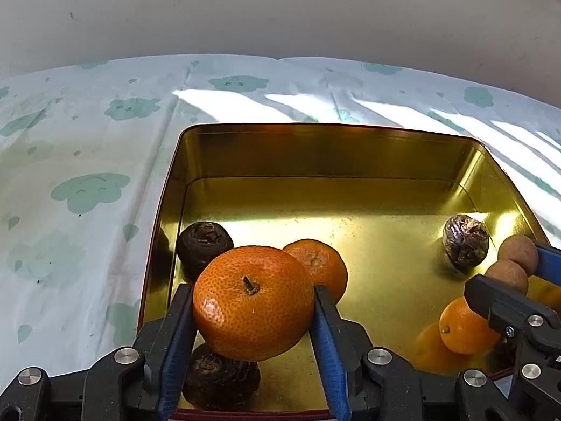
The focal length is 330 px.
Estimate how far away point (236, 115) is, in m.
0.317
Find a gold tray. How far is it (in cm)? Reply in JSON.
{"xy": [377, 193], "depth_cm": 24.4}
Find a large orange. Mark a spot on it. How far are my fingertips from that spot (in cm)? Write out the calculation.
Where the fingertips would meet: pixel (251, 292), depth: about 13.1 cm
Large orange: pixel (254, 299), depth: about 9.7 cm
Forward = object depth - fingertip depth = 9.7 - 13.1 = -3.4 cm
Right of the fingertips: about 0.1 cm
Down from the fingertips: about -0.6 cm
Straight-line distance = sqrt(forward^2 + right^2 + down^2) = sqrt((-3.4)^2 + 0.1^2 + (-0.6)^2) = 3.5 cm
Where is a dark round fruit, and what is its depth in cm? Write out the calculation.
Position in the image: (203, 241)
Edge pixels: (181, 261), (222, 227)
Span in pixels = sqrt((222 - 181)^2 + (261 - 227)^2) = 53 px
True span: about 3.1 cm
Distance from the camera = focal length * true span / span in pixels = 330 * 3.1 / 53 = 19.3 cm
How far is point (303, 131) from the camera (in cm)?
22.4
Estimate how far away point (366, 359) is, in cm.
7.5
